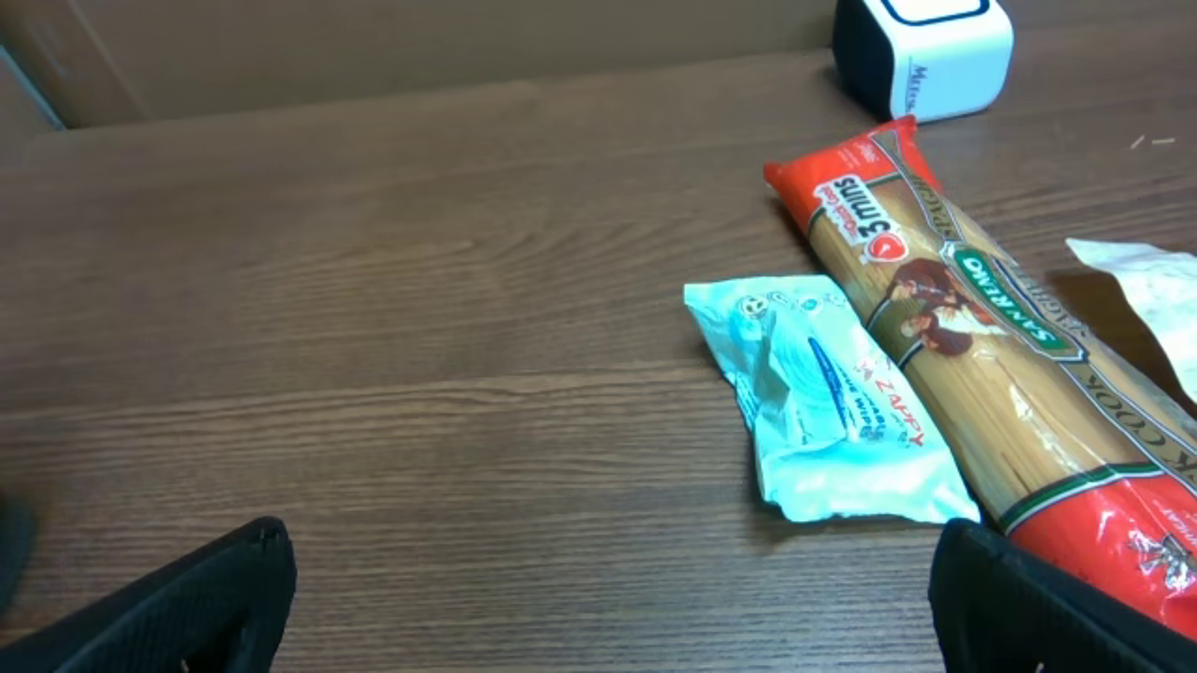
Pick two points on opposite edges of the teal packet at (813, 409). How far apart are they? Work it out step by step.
Actual span ≈ 6.7 cm
Opposite edges: (753, 433), (903, 374)
Span in pixels = sqrt((903 - 753)^2 + (433 - 374)^2) = 161 px
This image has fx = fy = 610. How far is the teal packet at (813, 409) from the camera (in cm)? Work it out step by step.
Distance = focal length * actual span / span in pixels = 610 * 6.7 / 161 = 25.4 cm
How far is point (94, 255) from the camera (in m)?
0.44
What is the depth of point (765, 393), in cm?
26.5
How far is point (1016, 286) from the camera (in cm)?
27.5
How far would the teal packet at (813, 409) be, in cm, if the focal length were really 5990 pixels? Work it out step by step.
Distance = focal length * actual span / span in pixels = 5990 * 6.7 / 161 = 249.3 cm
